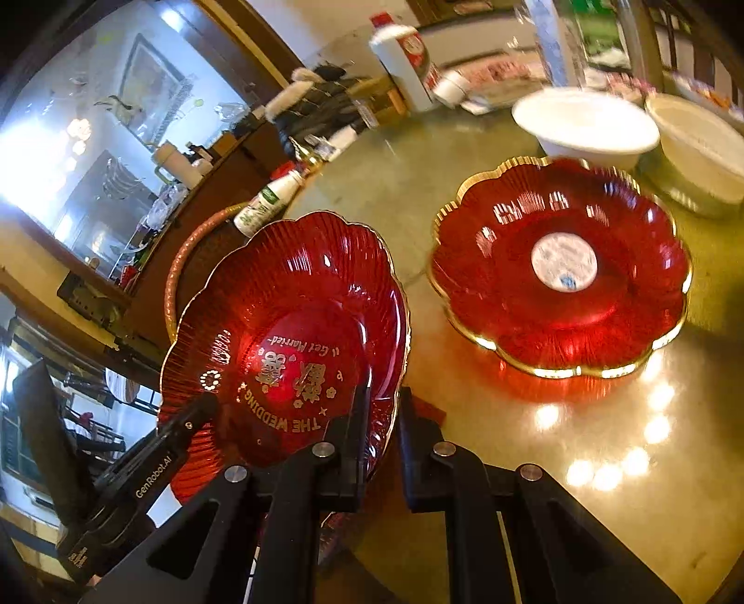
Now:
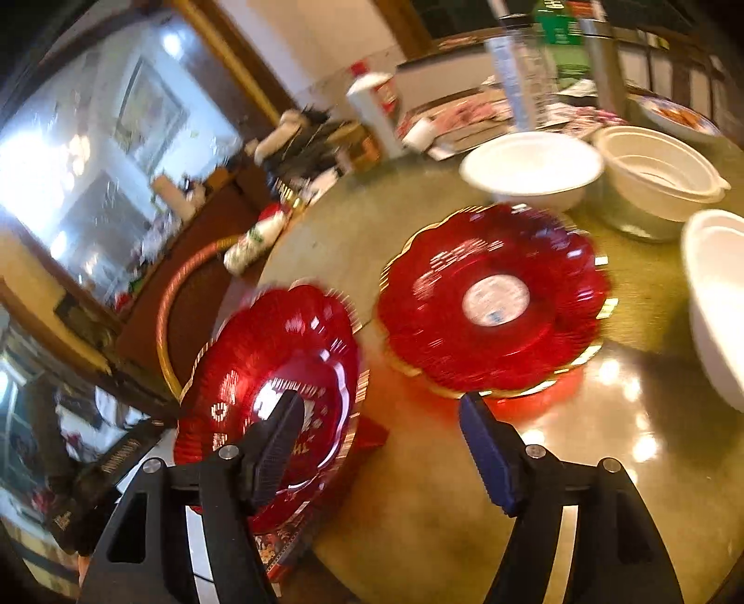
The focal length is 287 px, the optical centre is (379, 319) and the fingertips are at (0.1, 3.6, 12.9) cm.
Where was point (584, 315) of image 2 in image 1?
[664, 288]
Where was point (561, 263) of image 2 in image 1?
[632, 228]
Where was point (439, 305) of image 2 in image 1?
[503, 261]
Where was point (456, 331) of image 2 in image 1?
[524, 294]
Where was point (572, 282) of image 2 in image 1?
[646, 250]
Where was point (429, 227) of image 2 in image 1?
[486, 177]
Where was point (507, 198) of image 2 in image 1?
[568, 152]
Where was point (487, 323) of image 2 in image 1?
[557, 287]
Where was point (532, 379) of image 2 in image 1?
[616, 356]
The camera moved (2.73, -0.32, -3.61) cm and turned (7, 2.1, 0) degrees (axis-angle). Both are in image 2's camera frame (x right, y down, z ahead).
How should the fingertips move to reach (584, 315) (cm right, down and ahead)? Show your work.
Same point in image 1: (664, 288)
Lens distortion: too large to triangulate
Estimated depth ≈ 13.6 cm
Right of the camera ≈ 11.9 cm
Down from the camera ≈ -0.2 cm
From the fingertips = (right, down, depth) − fingertips = (11.9, -0.2, 13.6) − (0.1, 3.6, 12.9) = (11.8, -3.8, 0.7) cm
Between the fingers? no
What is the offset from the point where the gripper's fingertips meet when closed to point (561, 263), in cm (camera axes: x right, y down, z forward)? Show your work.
Same point in image 1: (632, 228)
Lens distortion: too large to triangulate
Estimated depth ≈ 16.6 cm
Right of the camera ≈ 12.5 cm
Down from the camera ≈ -3.9 cm
From the fingertips = (right, down, depth) − fingertips = (12.5, -3.9, 16.6) − (0.1, 3.6, 12.9) = (12.4, -7.5, 3.7) cm
Between the fingers? no
